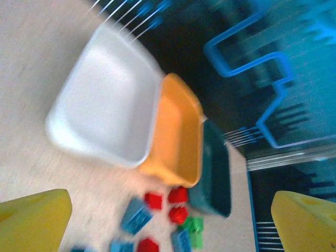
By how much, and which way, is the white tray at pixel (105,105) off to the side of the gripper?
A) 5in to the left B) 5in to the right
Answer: A
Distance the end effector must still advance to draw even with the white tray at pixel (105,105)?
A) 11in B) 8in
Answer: A
